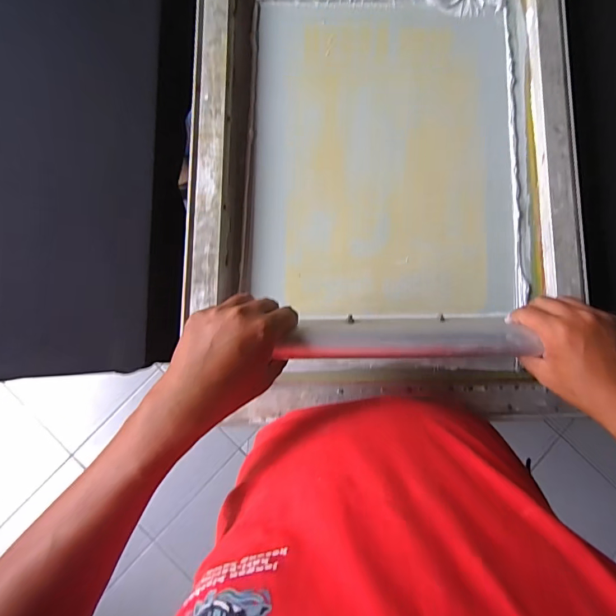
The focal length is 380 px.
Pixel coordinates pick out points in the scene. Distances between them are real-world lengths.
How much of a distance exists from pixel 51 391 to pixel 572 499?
5.598 ft

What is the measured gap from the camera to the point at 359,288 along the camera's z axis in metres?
0.466

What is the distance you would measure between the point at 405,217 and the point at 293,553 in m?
0.355

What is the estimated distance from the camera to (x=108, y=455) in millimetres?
329

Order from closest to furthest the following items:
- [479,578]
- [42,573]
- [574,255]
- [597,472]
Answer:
[479,578] → [42,573] → [574,255] → [597,472]

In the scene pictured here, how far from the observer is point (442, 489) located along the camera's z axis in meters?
0.259

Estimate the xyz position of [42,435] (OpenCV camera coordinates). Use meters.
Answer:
(-0.957, 0.448, 1.634)

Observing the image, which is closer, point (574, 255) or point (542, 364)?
point (542, 364)

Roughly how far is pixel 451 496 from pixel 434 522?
2.6 cm

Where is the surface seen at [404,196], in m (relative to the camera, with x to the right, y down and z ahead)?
(0.122, -0.143, 0.453)

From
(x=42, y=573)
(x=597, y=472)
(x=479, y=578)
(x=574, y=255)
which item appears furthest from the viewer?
(x=597, y=472)

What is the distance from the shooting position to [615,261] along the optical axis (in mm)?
441

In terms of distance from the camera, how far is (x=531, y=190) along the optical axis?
1.436ft

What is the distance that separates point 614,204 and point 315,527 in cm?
51.0

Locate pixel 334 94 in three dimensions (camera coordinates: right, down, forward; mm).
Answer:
(35, -275, 457)

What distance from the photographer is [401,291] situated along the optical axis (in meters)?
0.457

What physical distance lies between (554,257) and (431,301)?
0.157 metres

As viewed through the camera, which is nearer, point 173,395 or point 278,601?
point 278,601

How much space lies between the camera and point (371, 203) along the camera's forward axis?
459mm

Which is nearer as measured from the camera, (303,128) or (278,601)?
(278,601)

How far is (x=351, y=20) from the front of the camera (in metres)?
0.461

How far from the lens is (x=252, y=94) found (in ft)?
1.563

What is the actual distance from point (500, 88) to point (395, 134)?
15.8cm
